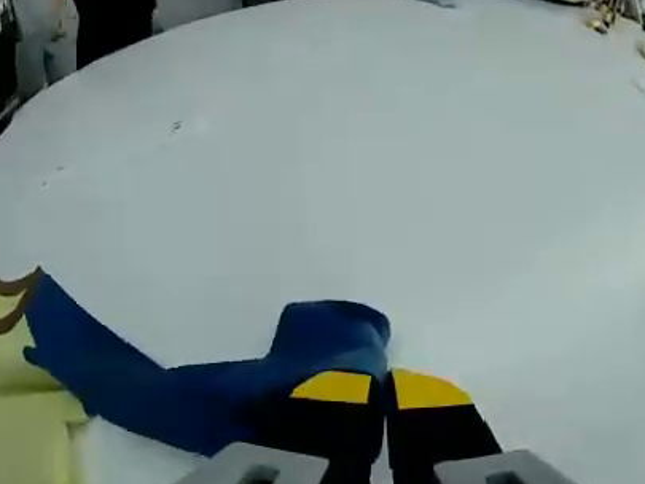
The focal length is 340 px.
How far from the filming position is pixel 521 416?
143mm

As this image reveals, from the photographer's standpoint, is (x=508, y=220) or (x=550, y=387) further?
(x=508, y=220)

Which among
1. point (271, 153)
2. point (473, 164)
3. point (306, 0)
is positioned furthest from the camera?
point (306, 0)

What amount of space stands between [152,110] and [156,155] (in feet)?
0.410

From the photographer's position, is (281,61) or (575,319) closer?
(575,319)

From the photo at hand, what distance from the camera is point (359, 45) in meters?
0.447

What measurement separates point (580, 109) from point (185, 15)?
2517mm

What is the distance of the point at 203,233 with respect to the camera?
253mm

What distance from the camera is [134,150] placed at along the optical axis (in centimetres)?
34.5

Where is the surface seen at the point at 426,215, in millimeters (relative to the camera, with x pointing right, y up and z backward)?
(75, 19, -235)

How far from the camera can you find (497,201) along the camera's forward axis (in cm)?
23.4

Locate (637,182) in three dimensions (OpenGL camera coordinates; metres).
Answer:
(0.314, 0.054, -0.222)

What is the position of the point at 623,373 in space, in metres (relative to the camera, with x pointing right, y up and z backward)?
(0.184, -0.091, -0.136)

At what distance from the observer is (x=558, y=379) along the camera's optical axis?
149mm

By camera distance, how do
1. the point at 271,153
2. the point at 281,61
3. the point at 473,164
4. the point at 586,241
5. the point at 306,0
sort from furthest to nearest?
1. the point at 306,0
2. the point at 281,61
3. the point at 271,153
4. the point at 473,164
5. the point at 586,241

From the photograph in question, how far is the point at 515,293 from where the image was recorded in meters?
0.188

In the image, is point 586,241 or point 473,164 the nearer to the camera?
point 586,241

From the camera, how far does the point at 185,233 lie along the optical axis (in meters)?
0.255

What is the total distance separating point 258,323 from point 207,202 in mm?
122

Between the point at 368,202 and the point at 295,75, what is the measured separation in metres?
0.250

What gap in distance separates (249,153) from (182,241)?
10.8cm

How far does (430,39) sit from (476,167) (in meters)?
0.332

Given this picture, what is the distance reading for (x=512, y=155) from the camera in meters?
0.264
